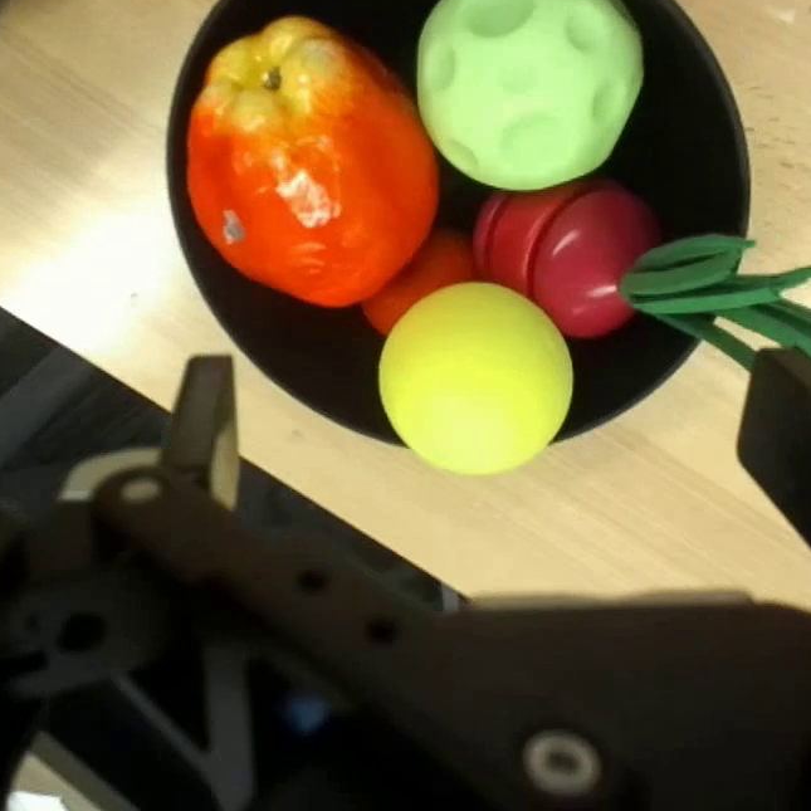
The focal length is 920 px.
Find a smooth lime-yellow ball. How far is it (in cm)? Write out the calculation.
Location: (478, 379)
Edge pixels: (408, 311), (543, 446)
Size in pixels = √((543 - 408)² + (446 - 311)²) = 191 px
Real size ≈ 5.8 cm
Depth = focal length · real size / size in pixels = 920 · 5.8 / 191 = 27.9 cm
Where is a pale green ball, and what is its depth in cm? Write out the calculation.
Location: (528, 42)
Edge pixels: (418, 71), (643, 71)
Size in pixels = 643 - 418 = 225 px
Real size ≈ 6.2 cm
Depth = focal length · real size / size in pixels = 920 · 6.2 / 225 = 25.4 cm
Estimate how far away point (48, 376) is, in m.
1.43
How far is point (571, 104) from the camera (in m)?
0.25
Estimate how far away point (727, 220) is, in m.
0.26
